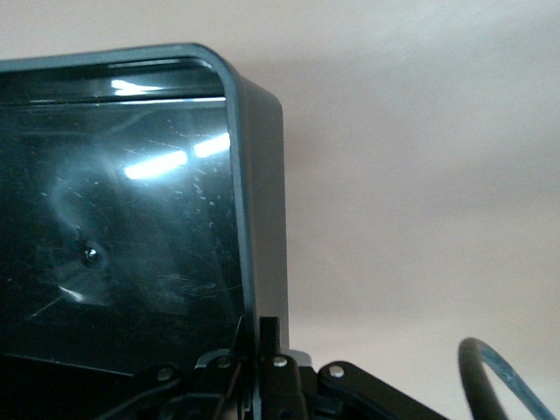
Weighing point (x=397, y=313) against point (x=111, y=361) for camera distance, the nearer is point (x=111, y=361).
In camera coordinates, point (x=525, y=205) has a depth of 302 mm.
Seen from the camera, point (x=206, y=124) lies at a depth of 207 mm.
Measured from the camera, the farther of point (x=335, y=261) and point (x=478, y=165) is point (x=335, y=261).
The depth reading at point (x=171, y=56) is 109 mm.
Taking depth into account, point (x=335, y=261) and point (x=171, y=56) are 268 mm apart.
